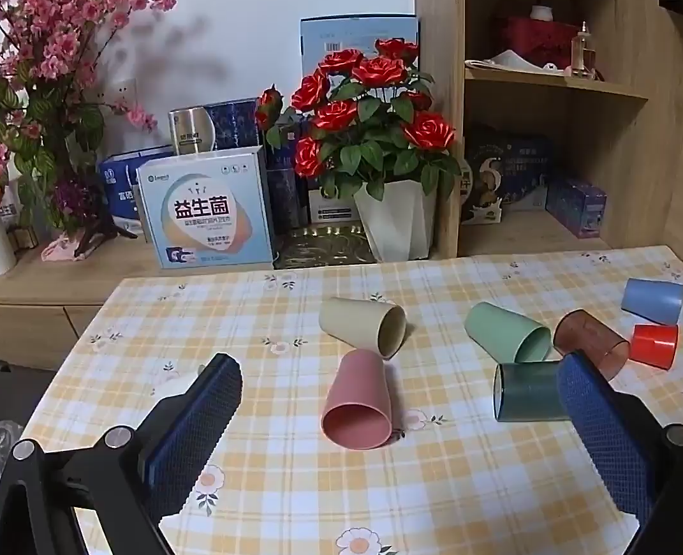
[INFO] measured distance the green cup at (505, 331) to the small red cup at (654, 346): 219 mm
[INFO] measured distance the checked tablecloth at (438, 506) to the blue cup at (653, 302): 456 mm
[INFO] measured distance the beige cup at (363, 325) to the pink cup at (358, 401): 141 mm
